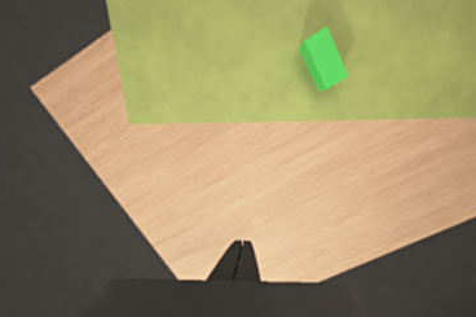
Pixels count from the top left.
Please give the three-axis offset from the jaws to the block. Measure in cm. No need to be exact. Right by 9 centimetres / up by 14 centimetres / forward by 22 centimetres
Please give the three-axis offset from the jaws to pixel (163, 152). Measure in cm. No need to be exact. Left by 15 centimetres / up by 1 centimetre / forward by 26 centimetres
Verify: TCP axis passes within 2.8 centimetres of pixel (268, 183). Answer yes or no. No
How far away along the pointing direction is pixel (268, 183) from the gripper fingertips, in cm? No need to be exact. 27 centimetres
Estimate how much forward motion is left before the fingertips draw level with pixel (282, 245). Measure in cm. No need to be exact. 27 centimetres
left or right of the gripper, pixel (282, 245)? Right
